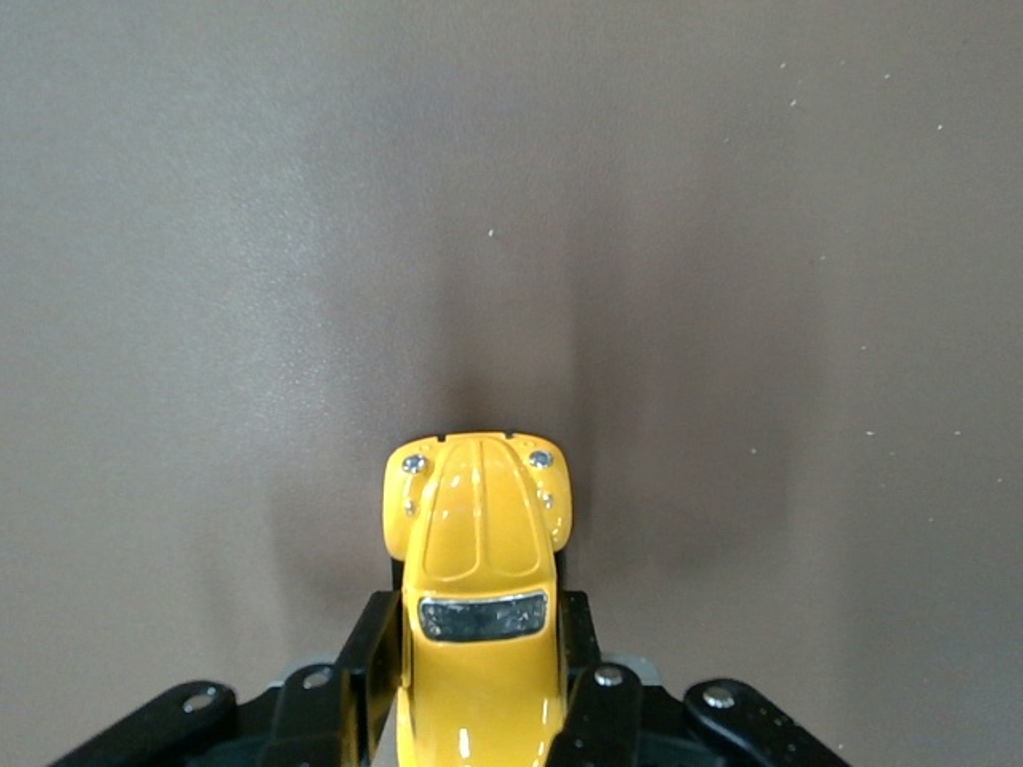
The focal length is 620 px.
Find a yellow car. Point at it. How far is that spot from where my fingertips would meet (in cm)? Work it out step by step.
Where the fingertips would meet: at (477, 624), depth ≈ 16.4 cm
Yellow car: at (477, 504), depth ≈ 14.2 cm
Forward = object depth − fingertip depth = 14.2 − 16.4 = -2.2 cm
Right of the fingertips ≈ 0.1 cm
Down from the fingertips ≈ -3.6 cm
Straight-line distance = √(forward² + right² + down²) = √((-2.2)² + 0.1² + (-3.6)²) = 4.2 cm
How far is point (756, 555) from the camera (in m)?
0.18
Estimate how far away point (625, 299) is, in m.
0.16
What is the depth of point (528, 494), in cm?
14.6
